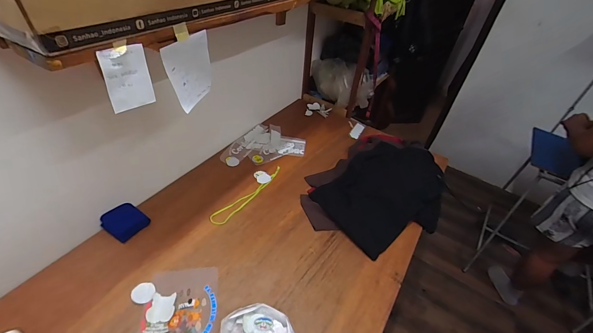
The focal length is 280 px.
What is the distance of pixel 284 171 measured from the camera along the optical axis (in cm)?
122.2

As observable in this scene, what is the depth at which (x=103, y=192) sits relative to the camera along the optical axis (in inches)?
36.60

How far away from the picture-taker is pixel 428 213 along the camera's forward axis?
3.579ft

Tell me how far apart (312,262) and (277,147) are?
0.60 meters

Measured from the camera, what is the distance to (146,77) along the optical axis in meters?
0.51

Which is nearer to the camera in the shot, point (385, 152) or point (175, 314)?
point (175, 314)

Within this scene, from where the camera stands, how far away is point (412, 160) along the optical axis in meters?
1.15

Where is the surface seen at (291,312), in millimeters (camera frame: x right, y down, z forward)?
(-13, 415, 792)

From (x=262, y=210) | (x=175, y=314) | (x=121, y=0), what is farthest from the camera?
(x=262, y=210)

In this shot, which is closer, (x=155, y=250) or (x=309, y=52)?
(x=155, y=250)

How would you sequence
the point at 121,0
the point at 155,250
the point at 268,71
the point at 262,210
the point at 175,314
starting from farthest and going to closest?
1. the point at 268,71
2. the point at 262,210
3. the point at 155,250
4. the point at 175,314
5. the point at 121,0

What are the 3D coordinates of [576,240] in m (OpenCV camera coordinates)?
(1.298, 0.343, 1.292)

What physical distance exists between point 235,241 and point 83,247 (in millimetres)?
475

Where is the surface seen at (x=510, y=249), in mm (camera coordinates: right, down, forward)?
(1511, 586, 1971)

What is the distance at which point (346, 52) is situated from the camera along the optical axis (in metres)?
1.59

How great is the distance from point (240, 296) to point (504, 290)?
68.88 inches

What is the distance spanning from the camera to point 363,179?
1138 millimetres

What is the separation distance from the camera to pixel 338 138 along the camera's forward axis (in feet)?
4.72

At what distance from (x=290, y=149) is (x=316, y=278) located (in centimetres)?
64.4

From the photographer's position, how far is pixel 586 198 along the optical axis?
1169mm

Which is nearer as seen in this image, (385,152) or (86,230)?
(86,230)

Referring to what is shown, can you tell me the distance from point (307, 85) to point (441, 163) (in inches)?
34.12

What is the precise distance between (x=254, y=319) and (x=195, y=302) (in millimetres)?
180
